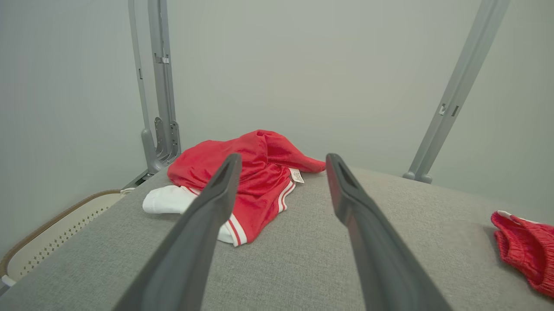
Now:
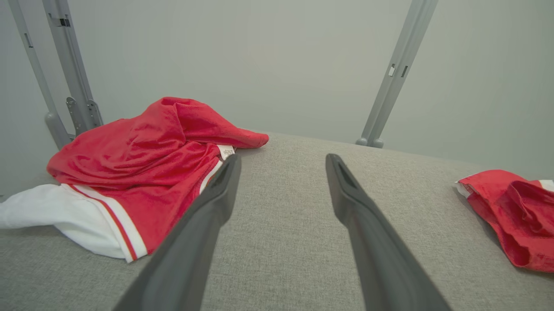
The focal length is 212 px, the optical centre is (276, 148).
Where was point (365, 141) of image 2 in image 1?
[413, 175]
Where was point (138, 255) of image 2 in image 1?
[242, 242]
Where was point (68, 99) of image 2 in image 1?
[156, 119]
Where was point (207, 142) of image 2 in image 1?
[282, 165]
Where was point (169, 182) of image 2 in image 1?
[257, 192]
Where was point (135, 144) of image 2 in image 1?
hidden
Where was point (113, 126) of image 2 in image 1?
[209, 146]
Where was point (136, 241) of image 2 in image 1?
[240, 232]
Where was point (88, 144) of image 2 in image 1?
[192, 159]
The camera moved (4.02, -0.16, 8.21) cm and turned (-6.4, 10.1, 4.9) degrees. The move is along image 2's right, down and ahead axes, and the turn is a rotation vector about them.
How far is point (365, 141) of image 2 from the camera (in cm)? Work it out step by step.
Same point in image 1: (413, 175)
Lens distortion: small
Without the rotation = (413, 175) rotated by (6.4, -10.1, -4.9) degrees = (365, 141)
Disparity in x = 365 - 365 = 0 px, too small to triangulate
Estimated depth ≈ 77.0 cm
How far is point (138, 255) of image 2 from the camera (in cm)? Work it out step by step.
Same point in image 1: (242, 242)
Lens distortion: small
Without the rotation = (242, 242) rotated by (6.4, -10.1, -4.9) degrees = (212, 222)
Disparity in x = 212 - 138 = 74 px
Pixels from centre = 212 - 276 = -64 px
Depth = (focal length * move right - pixels from centre * move ahead) / disparity = (212 * 4.02 - (-64) * 8.21) / 74 = (852.24 - (-525.44)) / 74 = 1377.68 / 74 = 18.6 cm
